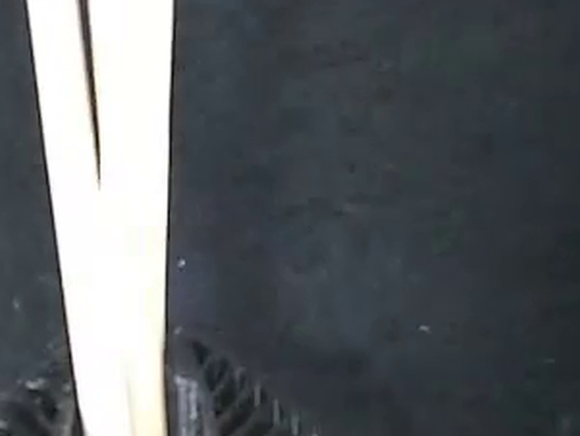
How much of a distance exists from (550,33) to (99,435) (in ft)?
0.31

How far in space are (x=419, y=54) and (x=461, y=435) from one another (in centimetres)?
6.9

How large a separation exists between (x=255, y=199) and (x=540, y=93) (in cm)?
4.9

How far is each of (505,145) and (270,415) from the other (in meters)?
0.06

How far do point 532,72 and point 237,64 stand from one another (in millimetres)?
48

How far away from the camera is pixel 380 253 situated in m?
0.15

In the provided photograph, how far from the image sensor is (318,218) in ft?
0.48

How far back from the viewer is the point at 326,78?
0.14m

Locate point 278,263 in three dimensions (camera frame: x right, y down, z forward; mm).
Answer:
(-2, 8, 148)

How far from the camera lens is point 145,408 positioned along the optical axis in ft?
0.41

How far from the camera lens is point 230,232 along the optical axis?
0.14 metres

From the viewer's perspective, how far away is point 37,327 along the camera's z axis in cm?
14.3

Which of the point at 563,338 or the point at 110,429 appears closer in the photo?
the point at 110,429

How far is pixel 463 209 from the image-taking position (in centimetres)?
15.1

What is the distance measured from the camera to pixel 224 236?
14.5cm

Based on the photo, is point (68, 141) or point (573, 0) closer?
point (68, 141)

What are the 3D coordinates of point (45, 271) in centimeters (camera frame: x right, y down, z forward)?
(-4.0, 0.9, 14.1)

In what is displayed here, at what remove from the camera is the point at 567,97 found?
149 millimetres

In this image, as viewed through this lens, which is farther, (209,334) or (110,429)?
(209,334)

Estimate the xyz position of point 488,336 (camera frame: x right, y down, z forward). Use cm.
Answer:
(3.5, 2.1, 15.8)
